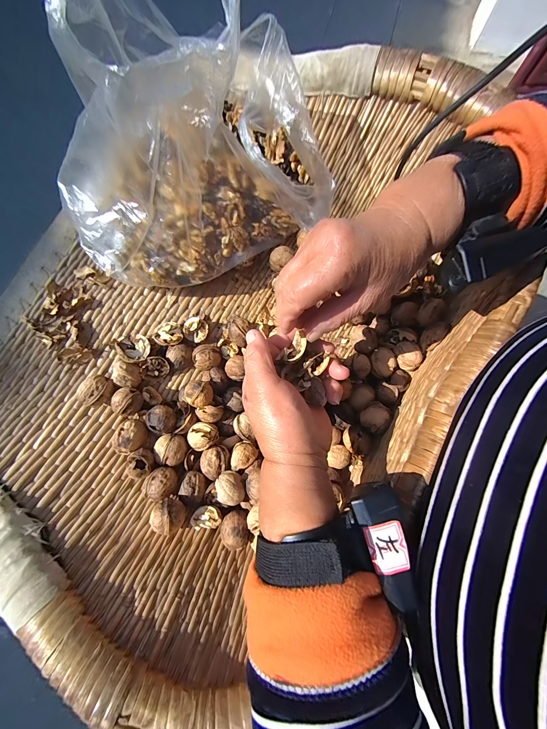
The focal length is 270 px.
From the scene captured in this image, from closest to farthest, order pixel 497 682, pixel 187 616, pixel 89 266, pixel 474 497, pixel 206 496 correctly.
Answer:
1. pixel 497 682
2. pixel 474 497
3. pixel 187 616
4. pixel 206 496
5. pixel 89 266

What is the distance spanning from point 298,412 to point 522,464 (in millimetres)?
131

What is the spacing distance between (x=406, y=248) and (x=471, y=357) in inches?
4.80

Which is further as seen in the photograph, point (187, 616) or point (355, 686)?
point (187, 616)

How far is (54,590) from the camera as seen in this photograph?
0.706 feet

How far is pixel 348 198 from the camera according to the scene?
35.4cm

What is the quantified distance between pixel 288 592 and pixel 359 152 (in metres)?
0.438

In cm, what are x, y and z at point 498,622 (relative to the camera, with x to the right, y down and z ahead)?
(11.1, 12.7, 13.4)

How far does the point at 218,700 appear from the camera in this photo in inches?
7.27

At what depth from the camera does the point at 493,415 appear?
0.578 feet

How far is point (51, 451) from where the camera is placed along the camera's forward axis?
0.284 meters

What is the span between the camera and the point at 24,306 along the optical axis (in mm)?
312

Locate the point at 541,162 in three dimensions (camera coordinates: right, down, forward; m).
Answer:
(0.172, -0.129, 0.174)

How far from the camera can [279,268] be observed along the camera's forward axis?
33.6 centimetres

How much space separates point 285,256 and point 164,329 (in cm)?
16.9

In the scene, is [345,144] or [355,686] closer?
[355,686]

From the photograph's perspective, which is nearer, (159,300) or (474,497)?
(474,497)

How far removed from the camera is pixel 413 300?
334mm

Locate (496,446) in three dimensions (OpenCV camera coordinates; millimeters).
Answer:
(137, 51, 167)

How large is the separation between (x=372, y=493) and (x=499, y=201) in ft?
0.718

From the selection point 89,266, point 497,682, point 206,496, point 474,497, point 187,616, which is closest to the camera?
point 497,682

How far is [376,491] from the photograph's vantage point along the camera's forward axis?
0.612 feet

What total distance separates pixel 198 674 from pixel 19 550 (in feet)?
0.575
